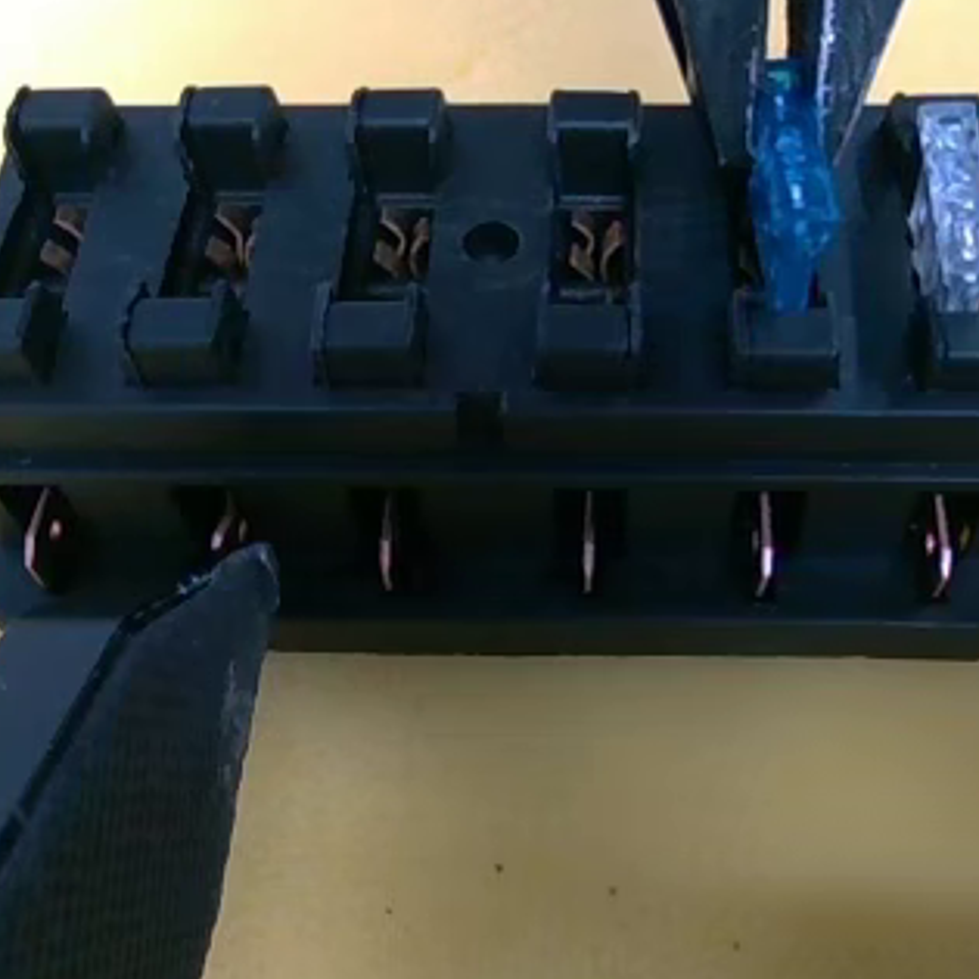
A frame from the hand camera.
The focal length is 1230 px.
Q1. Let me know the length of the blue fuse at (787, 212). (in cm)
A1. 2.0 cm.

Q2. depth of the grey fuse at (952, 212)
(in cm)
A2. 9.4 cm.

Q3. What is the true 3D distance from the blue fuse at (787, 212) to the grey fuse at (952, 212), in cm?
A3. 1.4 cm.

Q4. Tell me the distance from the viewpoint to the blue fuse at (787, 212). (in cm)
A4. 9.1 cm.

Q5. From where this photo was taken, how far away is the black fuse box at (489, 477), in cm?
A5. 9.8 cm.

